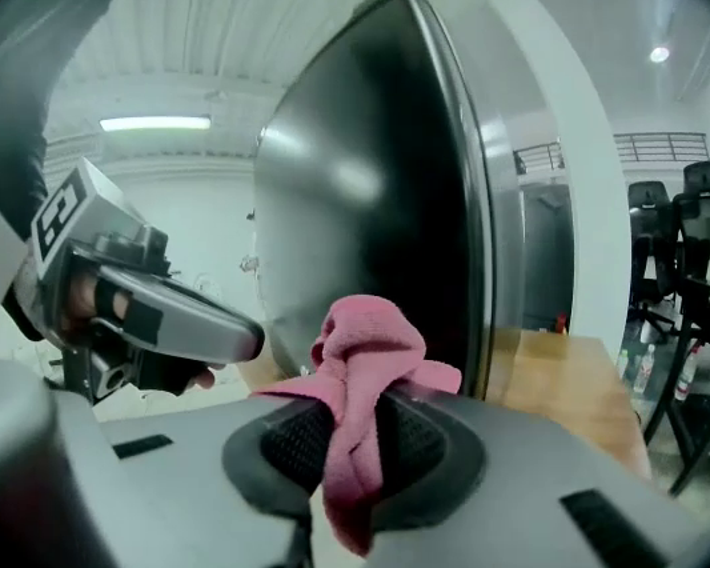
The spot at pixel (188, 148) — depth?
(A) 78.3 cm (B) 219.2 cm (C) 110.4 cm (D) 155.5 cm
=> (B)
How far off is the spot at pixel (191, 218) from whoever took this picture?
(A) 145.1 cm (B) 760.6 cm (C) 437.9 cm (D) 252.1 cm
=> (D)
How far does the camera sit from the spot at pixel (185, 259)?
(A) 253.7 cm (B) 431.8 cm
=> (A)
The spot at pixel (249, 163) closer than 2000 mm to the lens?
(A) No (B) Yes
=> (A)
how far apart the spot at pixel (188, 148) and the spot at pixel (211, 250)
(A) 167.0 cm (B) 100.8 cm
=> (A)
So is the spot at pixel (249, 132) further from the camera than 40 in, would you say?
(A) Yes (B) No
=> (A)
